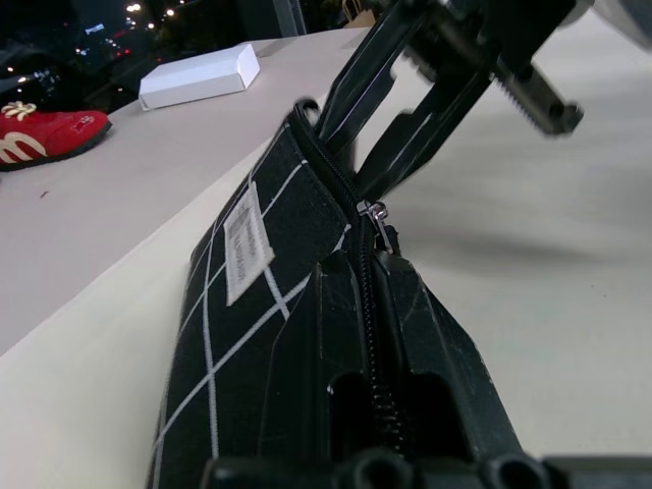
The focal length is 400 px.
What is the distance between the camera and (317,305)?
70 mm

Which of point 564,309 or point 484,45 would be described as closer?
point 484,45

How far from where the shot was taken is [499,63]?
13.7cm

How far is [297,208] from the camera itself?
13.5 cm

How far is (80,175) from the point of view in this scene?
45.0cm

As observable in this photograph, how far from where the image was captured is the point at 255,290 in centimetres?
13.4

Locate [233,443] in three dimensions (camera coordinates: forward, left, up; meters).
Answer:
(0.108, 0.024, -0.054)

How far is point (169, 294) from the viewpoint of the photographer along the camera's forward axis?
241 millimetres

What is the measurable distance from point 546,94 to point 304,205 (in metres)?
0.098

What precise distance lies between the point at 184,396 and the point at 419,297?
9.9cm

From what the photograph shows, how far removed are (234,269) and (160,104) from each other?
531mm

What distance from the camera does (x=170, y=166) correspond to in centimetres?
40.5

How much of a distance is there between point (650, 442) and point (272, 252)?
0.135 meters

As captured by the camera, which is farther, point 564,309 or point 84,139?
point 84,139

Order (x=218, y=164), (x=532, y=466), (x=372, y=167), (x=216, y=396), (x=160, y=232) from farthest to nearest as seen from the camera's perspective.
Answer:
(x=218, y=164), (x=160, y=232), (x=372, y=167), (x=216, y=396), (x=532, y=466)

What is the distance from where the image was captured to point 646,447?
0.410 feet

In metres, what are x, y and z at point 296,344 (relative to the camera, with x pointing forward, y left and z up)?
(0.066, 0.004, -0.016)

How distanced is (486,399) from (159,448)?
0.377 feet

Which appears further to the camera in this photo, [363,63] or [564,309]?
[564,309]

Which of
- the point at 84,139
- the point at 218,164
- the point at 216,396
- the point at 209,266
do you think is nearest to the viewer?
the point at 216,396

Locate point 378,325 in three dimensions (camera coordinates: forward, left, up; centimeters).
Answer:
(7.2, -1.0, -1.4)

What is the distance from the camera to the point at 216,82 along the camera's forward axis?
1.823 feet

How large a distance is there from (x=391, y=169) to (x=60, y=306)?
237 millimetres
